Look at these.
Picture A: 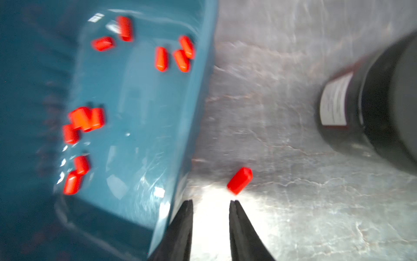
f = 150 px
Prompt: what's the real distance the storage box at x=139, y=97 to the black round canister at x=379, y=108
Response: Roughly 16.2 cm in a straight line.

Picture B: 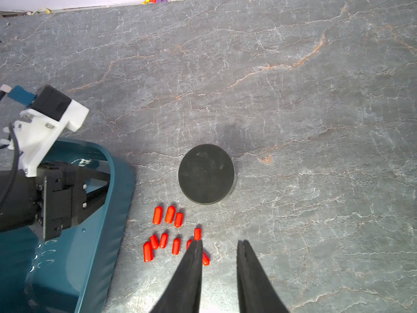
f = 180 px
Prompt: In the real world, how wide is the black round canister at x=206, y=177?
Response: Probably around 6.9 cm.

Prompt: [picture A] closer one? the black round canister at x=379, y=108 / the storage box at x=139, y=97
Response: The black round canister sits closer.

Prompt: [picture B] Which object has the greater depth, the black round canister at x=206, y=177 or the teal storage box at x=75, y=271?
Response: The teal storage box is further.

